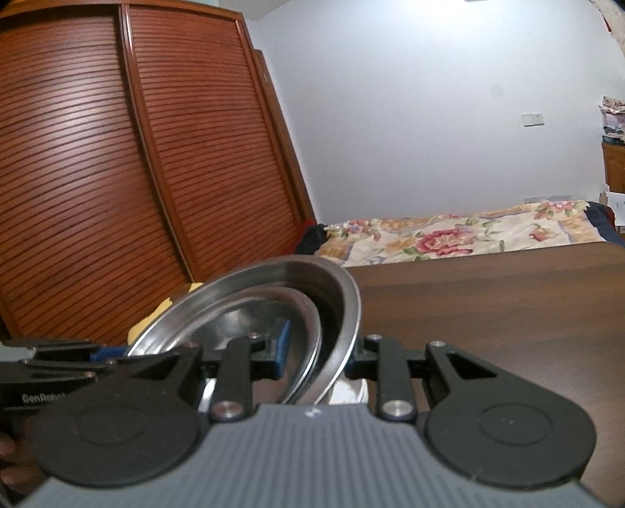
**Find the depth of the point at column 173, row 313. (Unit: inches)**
7.7 inches

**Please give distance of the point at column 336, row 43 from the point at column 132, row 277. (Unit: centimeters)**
211.2 centimeters

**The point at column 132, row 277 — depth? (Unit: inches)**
30.5 inches

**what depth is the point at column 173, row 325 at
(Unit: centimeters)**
19.3 centimeters

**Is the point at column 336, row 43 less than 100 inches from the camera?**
yes

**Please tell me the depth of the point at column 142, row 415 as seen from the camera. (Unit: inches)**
1.9 inches

